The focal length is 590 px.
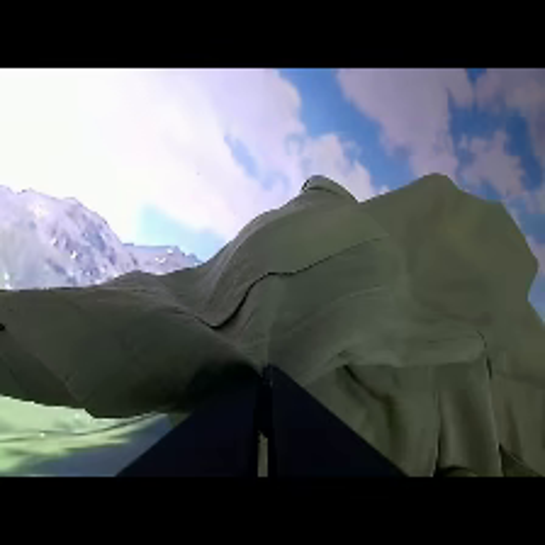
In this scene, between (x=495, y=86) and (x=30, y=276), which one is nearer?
(x=30, y=276)

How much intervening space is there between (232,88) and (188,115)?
1.61 inches

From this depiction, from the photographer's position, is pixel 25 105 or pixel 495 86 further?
pixel 495 86

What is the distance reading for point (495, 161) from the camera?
553 millimetres

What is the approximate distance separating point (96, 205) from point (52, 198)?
0.026m

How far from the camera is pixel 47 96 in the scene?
1.137ft

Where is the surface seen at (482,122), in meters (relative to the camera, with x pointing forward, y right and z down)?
(0.549, 0.215, -0.150)

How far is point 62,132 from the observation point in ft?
1.143

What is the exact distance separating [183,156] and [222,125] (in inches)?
1.52

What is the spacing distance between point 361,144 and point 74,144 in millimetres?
230

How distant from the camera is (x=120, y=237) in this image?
366 mm

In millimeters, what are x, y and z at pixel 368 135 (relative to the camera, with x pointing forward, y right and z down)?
(475, 93, -120)

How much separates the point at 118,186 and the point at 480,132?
0.356 meters

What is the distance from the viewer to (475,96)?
1.775ft

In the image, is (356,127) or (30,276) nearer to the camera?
(30,276)

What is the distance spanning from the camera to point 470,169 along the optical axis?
535mm

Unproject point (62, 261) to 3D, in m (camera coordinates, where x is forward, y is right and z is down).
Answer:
(0.348, -0.114, -0.012)

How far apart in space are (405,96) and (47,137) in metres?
0.300

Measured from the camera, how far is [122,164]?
0.369 meters

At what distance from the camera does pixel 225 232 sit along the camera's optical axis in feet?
1.321

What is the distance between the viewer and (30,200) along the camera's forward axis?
342 mm
